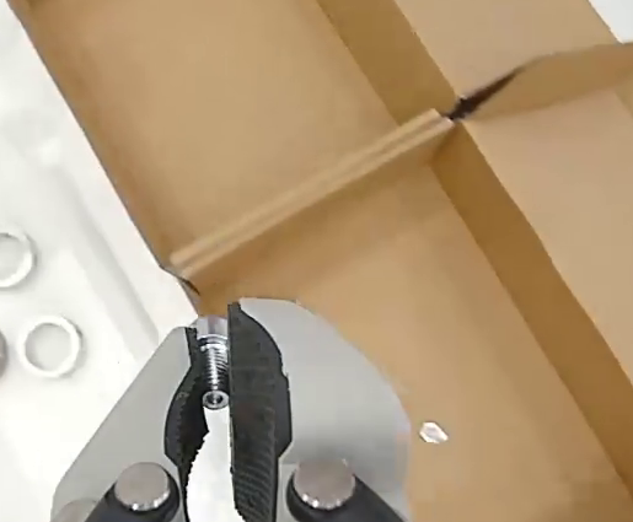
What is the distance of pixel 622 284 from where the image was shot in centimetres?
41.5

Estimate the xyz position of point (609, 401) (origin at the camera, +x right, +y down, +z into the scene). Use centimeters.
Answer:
(19.3, 9.5, 39.9)

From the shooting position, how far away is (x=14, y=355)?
0.440 m

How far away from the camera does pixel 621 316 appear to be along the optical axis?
398 mm

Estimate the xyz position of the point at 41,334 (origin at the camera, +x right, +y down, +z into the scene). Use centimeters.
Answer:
(-22.0, 5.8, 44.3)

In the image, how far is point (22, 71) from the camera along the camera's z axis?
0.490m

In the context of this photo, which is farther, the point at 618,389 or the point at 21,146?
the point at 21,146

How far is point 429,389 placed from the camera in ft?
1.428

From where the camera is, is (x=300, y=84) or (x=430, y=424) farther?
(x=300, y=84)

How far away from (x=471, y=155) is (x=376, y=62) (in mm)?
113

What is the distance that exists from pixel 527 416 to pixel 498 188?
16.6 centimetres

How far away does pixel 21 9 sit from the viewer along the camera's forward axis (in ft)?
1.488

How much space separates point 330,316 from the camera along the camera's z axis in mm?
448

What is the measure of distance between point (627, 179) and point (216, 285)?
1.085 feet

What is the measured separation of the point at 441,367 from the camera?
0.439 meters

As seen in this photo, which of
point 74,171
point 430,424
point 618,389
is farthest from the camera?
point 74,171

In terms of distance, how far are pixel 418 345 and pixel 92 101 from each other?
1.055 feet
